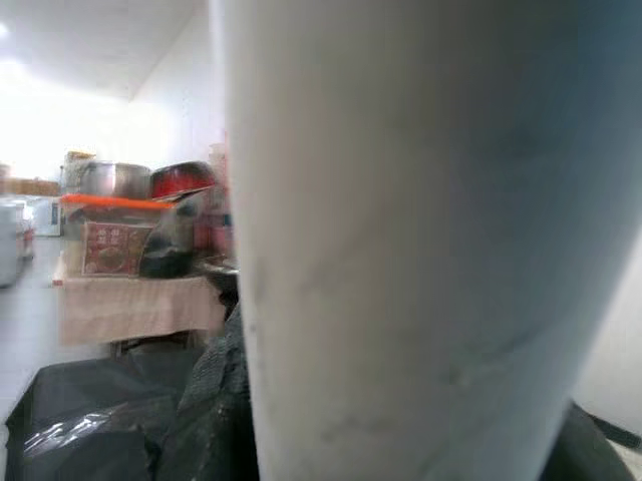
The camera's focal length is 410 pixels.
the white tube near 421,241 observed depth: 5 cm
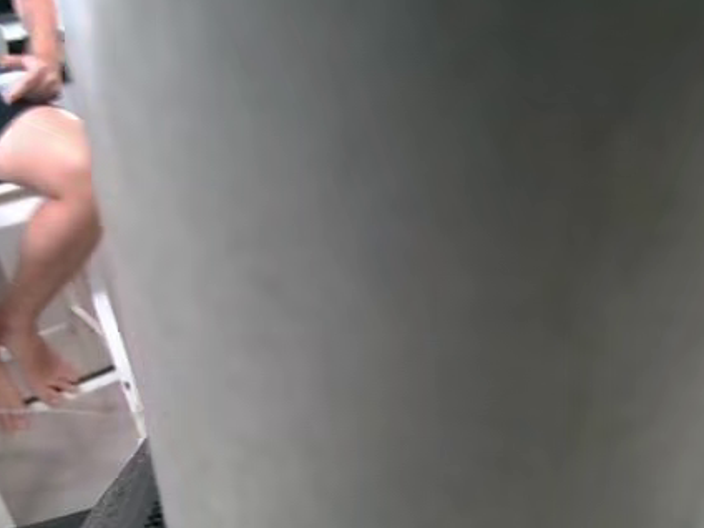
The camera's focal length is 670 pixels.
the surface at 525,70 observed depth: 5 cm
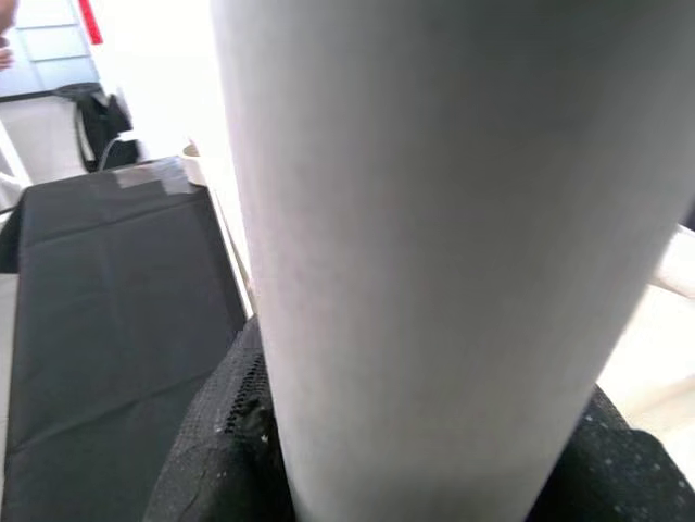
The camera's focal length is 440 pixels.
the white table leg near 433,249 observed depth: 5 cm
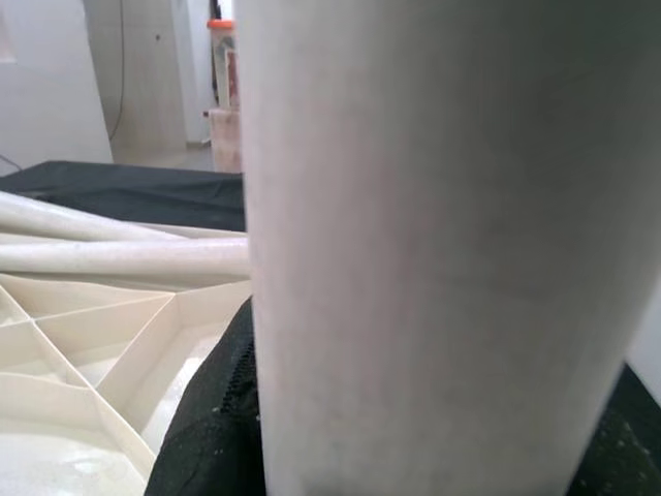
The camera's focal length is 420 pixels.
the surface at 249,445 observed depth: 7 cm
